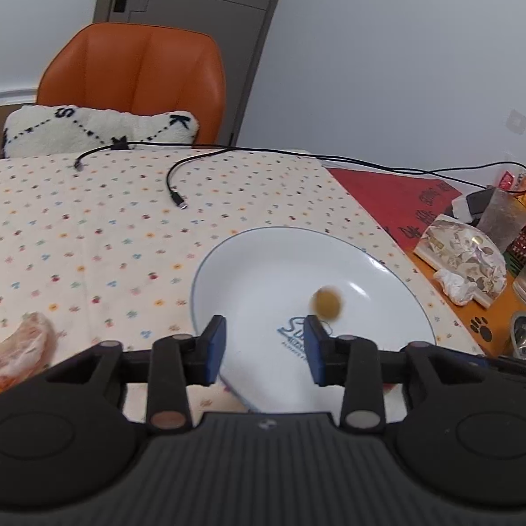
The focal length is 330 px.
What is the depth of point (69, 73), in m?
0.601
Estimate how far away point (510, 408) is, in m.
0.052
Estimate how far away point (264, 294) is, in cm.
28.1
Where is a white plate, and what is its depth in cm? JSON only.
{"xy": [270, 268], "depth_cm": 29.6}
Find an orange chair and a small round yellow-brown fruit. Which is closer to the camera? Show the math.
Orange chair: pixel (136, 81), depth: about 70.1 cm
Small round yellow-brown fruit: pixel (328, 302), depth: about 27.7 cm
Compare the depths: 27.7 < 70.1
Answer: small round yellow-brown fruit
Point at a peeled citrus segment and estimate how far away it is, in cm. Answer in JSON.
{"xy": [2, 359], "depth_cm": 14.9}
